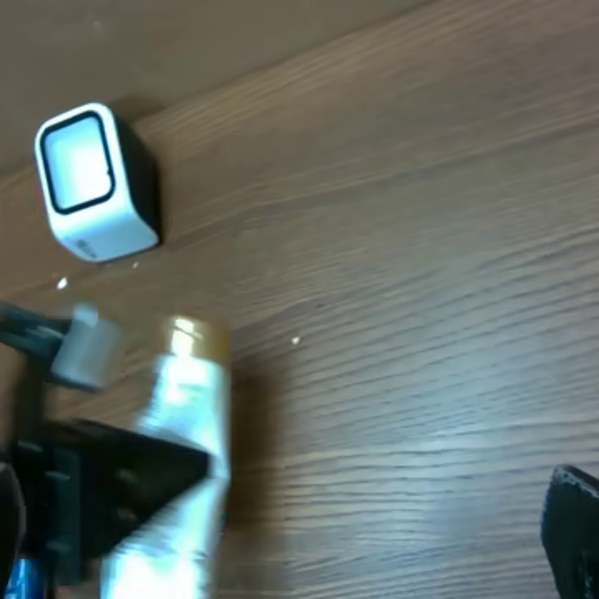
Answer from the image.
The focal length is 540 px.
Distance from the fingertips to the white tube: 31.7 cm.
